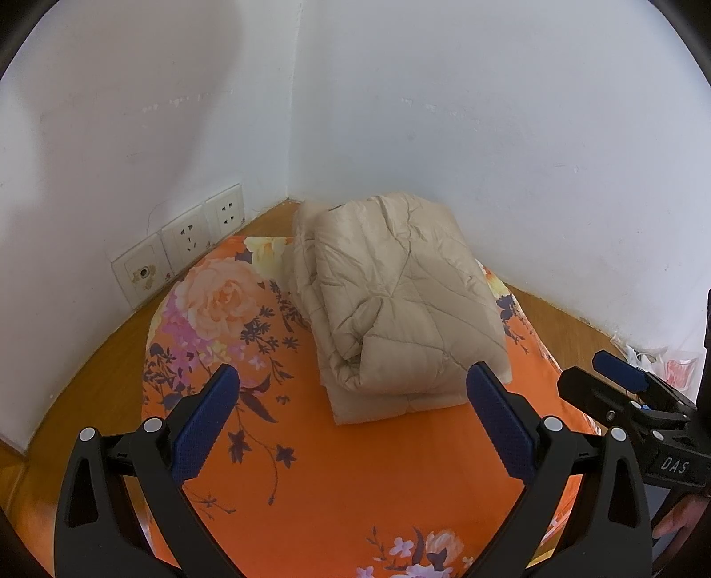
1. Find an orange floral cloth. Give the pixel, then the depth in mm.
(338, 480), 209mm
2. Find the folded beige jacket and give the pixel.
(400, 307)
